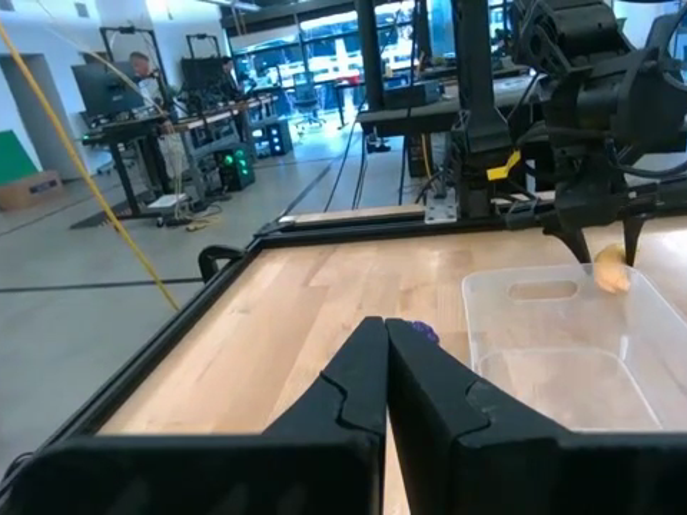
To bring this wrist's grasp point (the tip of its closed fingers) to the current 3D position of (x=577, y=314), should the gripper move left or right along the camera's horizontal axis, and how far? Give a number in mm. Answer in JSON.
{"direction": "right", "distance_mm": 222}

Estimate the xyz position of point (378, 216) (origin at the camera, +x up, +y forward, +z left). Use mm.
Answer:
(69, 790, -59)

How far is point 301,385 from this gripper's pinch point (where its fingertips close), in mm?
334

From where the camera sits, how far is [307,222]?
817mm

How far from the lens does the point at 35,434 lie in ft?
5.51

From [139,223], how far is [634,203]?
4.17 metres

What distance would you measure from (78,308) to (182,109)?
7.270 ft

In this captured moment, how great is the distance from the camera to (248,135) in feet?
16.22

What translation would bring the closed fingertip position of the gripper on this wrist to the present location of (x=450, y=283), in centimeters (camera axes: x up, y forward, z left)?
(-1.2, 45.0, -11.8)

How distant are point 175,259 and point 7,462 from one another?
1719 millimetres

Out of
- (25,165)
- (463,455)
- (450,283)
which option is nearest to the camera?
(463,455)

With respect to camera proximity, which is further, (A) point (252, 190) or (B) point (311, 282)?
(A) point (252, 190)

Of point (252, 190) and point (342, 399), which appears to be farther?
point (252, 190)

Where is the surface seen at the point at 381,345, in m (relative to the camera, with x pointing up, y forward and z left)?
(-0.017, 0.089, -0.007)

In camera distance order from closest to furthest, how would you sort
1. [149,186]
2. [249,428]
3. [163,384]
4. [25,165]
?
1. [249,428]
2. [163,384]
3. [149,186]
4. [25,165]

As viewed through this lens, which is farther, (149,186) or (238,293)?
(149,186)

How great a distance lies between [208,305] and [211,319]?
0.120 feet

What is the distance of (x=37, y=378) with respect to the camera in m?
2.03

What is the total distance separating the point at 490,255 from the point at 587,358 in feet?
0.78

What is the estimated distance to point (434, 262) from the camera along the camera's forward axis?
0.62m

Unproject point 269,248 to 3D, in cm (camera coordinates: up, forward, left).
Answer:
(1.5, 77.1, 12.2)

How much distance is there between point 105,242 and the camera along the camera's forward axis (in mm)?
3790

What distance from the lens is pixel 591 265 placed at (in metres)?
0.50

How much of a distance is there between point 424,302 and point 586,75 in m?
0.27

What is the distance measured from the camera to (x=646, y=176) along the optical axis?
0.43 metres

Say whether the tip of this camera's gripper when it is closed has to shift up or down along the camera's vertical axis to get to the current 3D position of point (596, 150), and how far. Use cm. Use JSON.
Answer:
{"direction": "up", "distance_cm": 12.2}

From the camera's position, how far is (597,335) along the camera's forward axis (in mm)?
421
